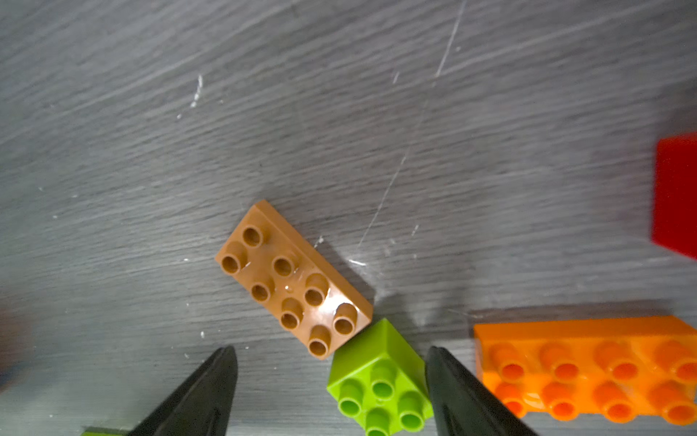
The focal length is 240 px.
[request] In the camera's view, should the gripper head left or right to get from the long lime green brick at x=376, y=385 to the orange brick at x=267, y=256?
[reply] Left
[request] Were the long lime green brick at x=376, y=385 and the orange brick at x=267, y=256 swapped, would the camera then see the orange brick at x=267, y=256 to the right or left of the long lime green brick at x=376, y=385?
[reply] Right
